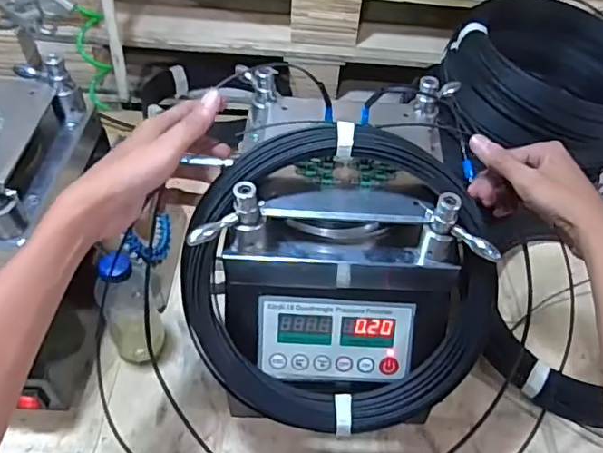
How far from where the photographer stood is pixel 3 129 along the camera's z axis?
564mm

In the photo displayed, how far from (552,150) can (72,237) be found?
0.413 meters

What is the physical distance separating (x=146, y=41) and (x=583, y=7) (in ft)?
2.545

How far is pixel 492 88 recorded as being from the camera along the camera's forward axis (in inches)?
30.02

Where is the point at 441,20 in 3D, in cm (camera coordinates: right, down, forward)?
(28.3, -41.6, 110.4)

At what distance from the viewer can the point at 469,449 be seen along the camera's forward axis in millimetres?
630

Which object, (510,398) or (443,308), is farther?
(510,398)

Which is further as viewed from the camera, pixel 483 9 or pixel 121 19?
pixel 121 19

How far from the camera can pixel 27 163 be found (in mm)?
567

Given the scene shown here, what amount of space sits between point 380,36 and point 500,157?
0.632 meters

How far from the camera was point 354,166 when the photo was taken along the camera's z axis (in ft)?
1.764

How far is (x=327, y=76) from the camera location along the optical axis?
1.080 m

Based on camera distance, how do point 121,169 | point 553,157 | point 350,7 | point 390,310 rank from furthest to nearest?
1. point 350,7
2. point 390,310
3. point 553,157
4. point 121,169

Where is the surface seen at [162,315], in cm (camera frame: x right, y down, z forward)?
(-17.4, 11.2, 71.6)

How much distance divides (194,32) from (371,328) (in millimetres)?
715

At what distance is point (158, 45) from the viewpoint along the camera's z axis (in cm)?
105.0

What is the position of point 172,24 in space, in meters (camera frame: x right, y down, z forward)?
(-0.237, -0.374, 1.044)

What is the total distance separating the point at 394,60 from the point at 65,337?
73.3 cm

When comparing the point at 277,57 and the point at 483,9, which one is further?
the point at 277,57

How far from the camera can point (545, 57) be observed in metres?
0.929

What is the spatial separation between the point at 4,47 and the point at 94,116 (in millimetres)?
589

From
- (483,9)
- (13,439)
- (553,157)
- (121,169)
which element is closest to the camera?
(121,169)

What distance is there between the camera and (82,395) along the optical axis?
2.156ft
